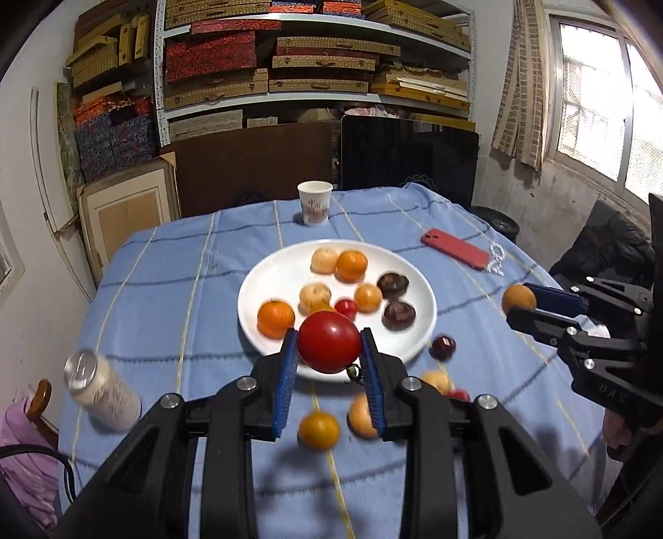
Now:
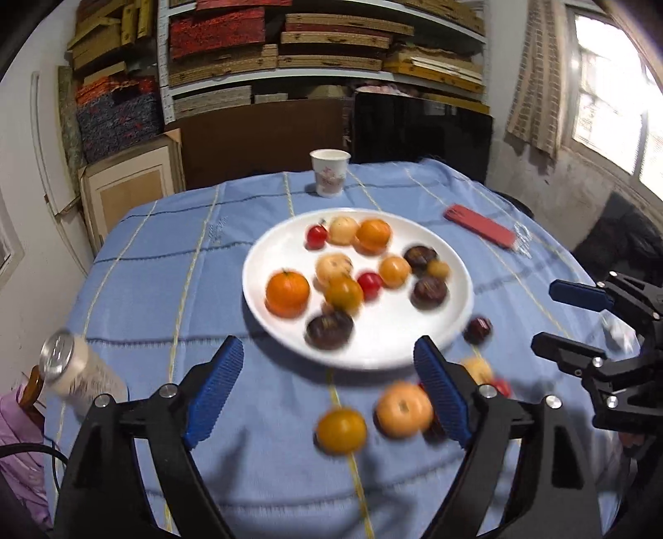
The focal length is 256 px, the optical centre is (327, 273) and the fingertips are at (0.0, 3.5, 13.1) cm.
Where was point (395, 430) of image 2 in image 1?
[365, 431]
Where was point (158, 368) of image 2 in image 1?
[167, 382]
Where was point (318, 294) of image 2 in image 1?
[302, 317]
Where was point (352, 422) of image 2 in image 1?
[327, 423]
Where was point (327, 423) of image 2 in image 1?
[306, 424]
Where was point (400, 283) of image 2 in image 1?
[373, 308]
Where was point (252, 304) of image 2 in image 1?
[246, 327]
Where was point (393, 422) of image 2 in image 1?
[363, 423]
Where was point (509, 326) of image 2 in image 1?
[475, 342]
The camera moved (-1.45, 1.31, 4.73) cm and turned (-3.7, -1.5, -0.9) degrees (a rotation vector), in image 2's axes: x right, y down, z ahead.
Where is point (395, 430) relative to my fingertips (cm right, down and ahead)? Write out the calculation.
In image 1: (365, 431)
Lens distortion: too large to triangulate
Depth ≈ 15.7 cm
Right of the camera ≈ 5.0 cm
Down from the camera ≈ 11.6 cm
From the fingertips = (right, down, depth) - fingertips = (5.0, 11.6, 15.7) - (0.0, 3.5, 13.1) = (5.0, 8.1, 2.6) cm
Between the fingers? no
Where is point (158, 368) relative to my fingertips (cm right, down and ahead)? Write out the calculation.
In image 1: (167, 382)
Lens distortion: too large to triangulate
Depth ≈ 20.4 cm
Right of the camera ≈ -17.1 cm
Down from the camera ≈ 9.6 cm
From the fingertips = (right, down, depth) - fingertips = (-17.1, 9.6, 20.4) - (0.0, 3.5, 13.1) = (-17.1, 6.1, 7.3) cm
Between the fingers? no
